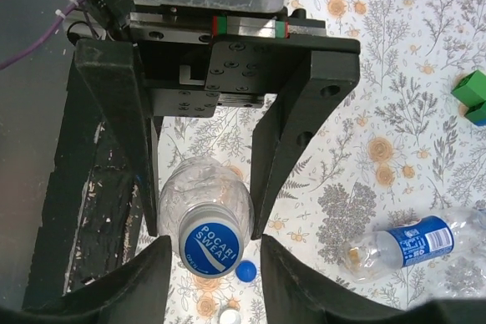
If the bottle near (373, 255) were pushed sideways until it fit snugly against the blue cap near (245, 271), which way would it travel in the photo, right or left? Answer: left
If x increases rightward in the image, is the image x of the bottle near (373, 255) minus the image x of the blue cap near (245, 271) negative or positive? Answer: positive
